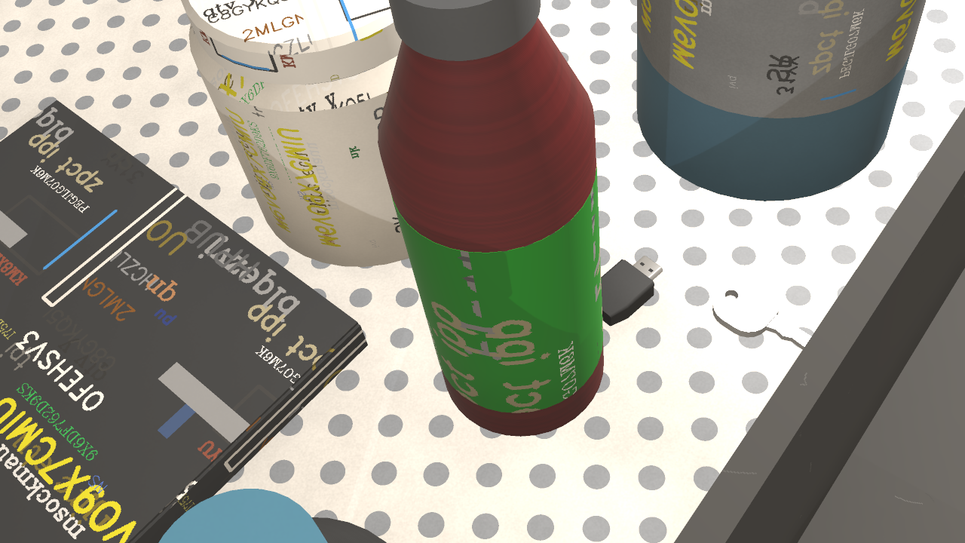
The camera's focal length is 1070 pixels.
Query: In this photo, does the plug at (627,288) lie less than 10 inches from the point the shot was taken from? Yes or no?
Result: no
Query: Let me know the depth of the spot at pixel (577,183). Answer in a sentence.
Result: The distance from the camera to the spot at pixel (577,183) is 9.4 inches.
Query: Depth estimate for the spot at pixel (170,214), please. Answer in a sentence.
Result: The distance between the lens and the spot at pixel (170,214) is 14.4 inches.
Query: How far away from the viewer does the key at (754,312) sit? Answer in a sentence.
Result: From where the picture was taken, the key at (754,312) is about 12.9 inches away.
